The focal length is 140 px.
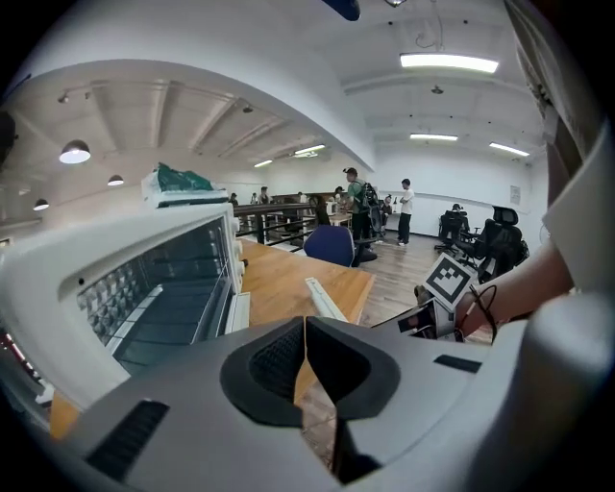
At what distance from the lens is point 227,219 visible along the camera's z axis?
12.37 inches

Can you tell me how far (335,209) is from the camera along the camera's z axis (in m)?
2.872

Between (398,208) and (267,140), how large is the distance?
5.064 m

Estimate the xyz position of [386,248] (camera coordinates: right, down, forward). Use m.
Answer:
(1.935, 0.038, 3.172)

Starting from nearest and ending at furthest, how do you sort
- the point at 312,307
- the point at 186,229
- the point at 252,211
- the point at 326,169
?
the point at 186,229, the point at 312,307, the point at 252,211, the point at 326,169

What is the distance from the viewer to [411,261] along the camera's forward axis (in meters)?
2.423

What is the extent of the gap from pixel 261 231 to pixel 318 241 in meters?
0.572

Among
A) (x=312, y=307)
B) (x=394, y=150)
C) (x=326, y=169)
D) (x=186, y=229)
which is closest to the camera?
(x=186, y=229)

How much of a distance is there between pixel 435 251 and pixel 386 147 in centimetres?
361.6

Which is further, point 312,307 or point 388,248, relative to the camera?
point 388,248

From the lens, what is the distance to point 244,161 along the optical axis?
543.0cm

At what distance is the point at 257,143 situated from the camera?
4.432m

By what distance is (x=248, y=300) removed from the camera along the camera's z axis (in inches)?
14.68

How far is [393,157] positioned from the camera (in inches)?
153.26

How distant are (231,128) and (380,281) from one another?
5.392 m

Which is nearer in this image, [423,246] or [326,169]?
[423,246]

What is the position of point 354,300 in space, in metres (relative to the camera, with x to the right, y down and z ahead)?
(0.146, 0.161, 0.408)

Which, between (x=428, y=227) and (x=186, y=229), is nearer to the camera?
(x=186, y=229)

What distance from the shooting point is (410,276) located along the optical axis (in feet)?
6.432

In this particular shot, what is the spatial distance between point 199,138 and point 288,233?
4.283 m

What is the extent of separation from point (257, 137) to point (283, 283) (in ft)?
17.524

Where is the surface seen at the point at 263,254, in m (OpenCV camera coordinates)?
(-0.229, 0.041, 0.779)

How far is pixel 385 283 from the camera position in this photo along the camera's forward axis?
1.837 metres
